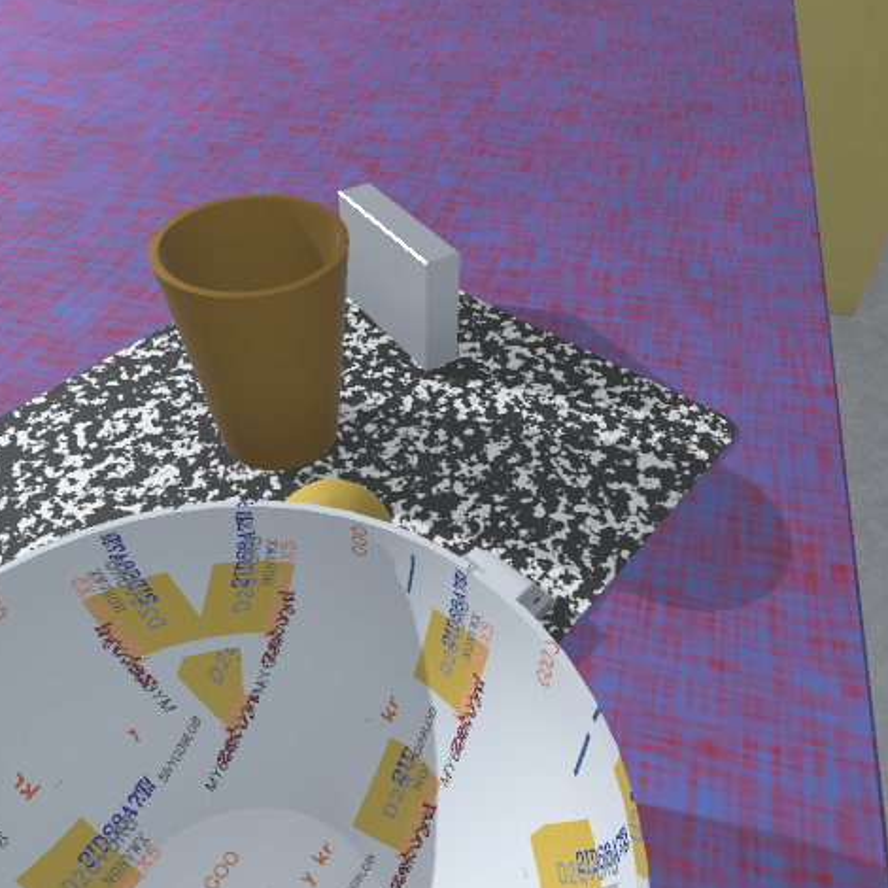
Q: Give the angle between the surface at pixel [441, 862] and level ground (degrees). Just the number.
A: 44
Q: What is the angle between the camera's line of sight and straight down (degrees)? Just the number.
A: 46
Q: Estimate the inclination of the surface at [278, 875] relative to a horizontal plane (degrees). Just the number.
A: 0
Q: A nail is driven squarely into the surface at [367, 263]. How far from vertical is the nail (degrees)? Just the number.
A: 90
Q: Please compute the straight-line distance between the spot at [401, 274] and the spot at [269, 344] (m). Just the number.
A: 0.094
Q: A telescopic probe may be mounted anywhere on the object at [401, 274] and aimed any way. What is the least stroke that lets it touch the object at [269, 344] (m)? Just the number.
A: 0.039
